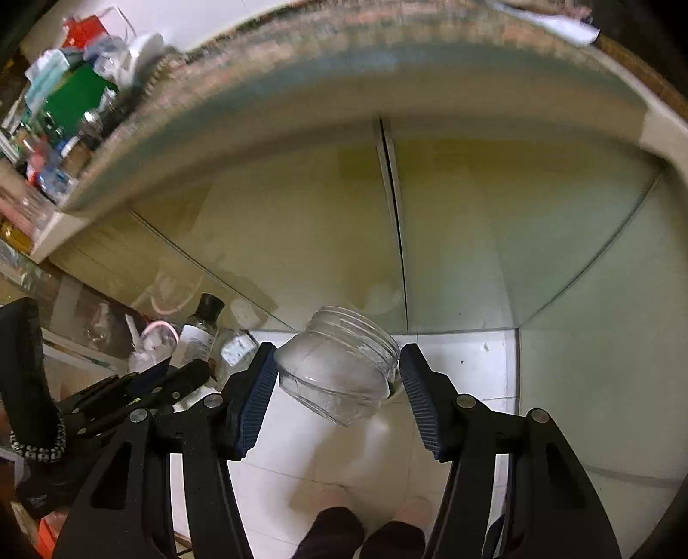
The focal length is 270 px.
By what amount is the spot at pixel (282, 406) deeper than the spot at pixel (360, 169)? approximately 589 millimeters
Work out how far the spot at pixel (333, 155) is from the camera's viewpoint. approximately 197 millimeters
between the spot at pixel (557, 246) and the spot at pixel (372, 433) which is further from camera the spot at pixel (372, 433)
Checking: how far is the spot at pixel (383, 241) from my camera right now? approximately 311 millimeters
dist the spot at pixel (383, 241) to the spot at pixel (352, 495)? approximately 767 millimeters
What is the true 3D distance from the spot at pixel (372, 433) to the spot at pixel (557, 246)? approximately 687 millimeters
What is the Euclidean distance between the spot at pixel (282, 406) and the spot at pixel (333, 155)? approximately 810 millimeters
